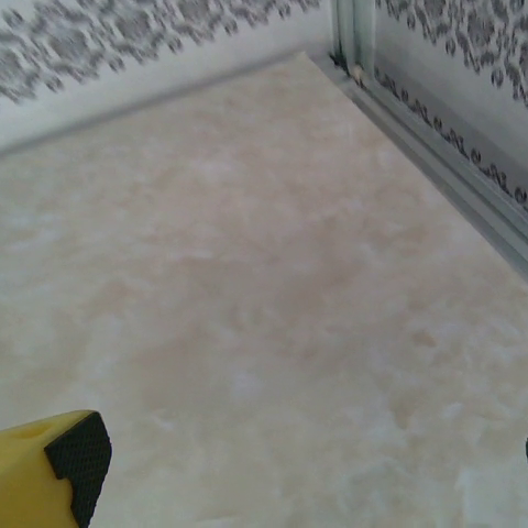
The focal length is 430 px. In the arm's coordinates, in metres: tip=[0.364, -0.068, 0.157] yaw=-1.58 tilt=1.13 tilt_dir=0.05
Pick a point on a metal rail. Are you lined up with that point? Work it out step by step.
Metal rail: pixel (515, 235)
Going straight down, the gripper lands: below the image
Offset right in the image ≈ 0.125 m
Offset up in the image ≈ 0.178 m
Image right, in the arm's axes = (cos(yaw), sin(yaw)) = (cos(-1.58), sin(-1.58)) = (-0.009, -1.000)
Image up, in the arm's axes = (-sin(yaw), cos(yaw)) = (1.000, -0.009)
Move = offset right * image right + offset up * image up = 0.125 * (-0.009, -1.000) + 0.178 * (1.000, -0.009) = (0.177, -0.127) m
Target = tip + move = (0.364, -0.068) + (0.177, -0.127) = (0.541, -0.195) m
Length of the move = sqrt(0.177^2 + (-0.127)^2) = 0.218 m
Lined up (within 0.02 m)? 0.218 >= 0.02, so no
